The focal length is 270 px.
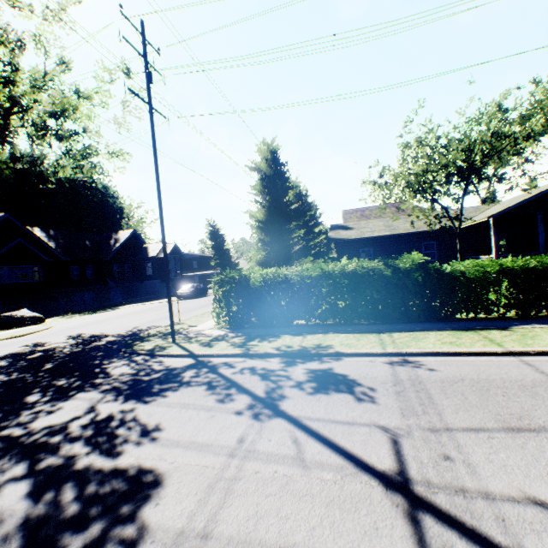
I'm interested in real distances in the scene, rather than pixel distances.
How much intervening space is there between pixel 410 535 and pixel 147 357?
27.6 ft

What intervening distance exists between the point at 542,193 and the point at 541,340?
14.7 meters

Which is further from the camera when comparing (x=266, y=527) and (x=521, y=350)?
(x=521, y=350)

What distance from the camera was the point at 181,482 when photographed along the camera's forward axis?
3.34 m

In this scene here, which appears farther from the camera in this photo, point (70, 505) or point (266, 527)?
point (70, 505)

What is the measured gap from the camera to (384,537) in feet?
8.07

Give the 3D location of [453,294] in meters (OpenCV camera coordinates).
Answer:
(6.33, 0.74, 9.66)

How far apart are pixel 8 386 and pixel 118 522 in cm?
713

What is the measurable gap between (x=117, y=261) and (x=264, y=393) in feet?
127

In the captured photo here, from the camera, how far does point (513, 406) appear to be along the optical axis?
4.32m

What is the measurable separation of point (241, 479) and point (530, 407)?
177 inches

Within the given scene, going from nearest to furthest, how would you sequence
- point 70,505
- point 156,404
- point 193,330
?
point 70,505 → point 156,404 → point 193,330

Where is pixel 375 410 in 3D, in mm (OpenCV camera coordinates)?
(1687, 2270, 4555)

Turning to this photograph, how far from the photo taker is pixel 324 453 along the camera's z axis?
3.63m

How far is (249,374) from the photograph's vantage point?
6.68 metres

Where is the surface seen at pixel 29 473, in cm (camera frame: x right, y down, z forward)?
(-336, 274, 376)

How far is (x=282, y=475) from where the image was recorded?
130 inches

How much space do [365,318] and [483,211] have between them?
67.3ft

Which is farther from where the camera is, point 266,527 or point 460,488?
point 460,488

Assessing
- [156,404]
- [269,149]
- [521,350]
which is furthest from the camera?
[269,149]

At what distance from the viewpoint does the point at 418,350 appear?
22.8 ft

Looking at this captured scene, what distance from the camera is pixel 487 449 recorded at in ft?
11.2

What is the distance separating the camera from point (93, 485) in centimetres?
343
